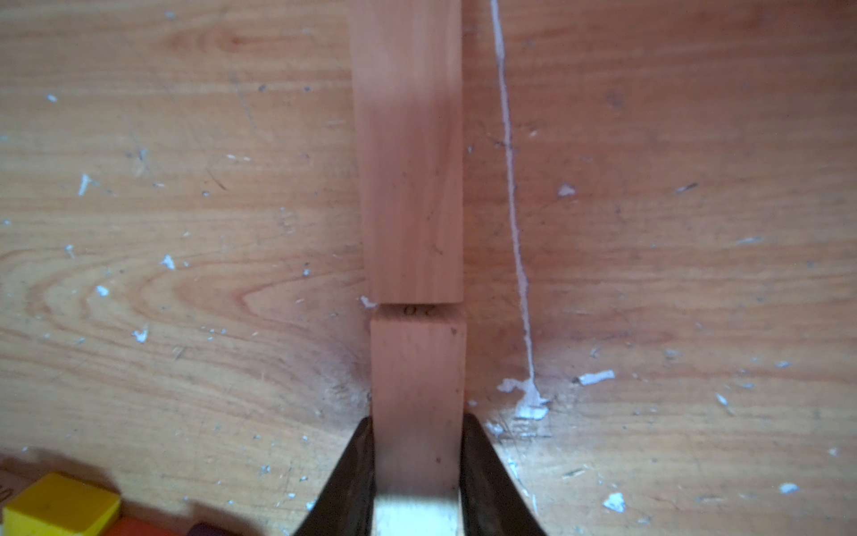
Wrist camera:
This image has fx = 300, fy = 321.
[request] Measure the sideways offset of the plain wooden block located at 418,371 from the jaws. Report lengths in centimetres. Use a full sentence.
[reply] The sideways correction needed to align the end effector with the plain wooden block located at 418,371 is 0.1cm to the left.
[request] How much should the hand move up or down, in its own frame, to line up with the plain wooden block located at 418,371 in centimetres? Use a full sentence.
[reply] According to the wrist camera, the plain wooden block located at 418,371 sits relative to the claw's center line at 2.6cm up.
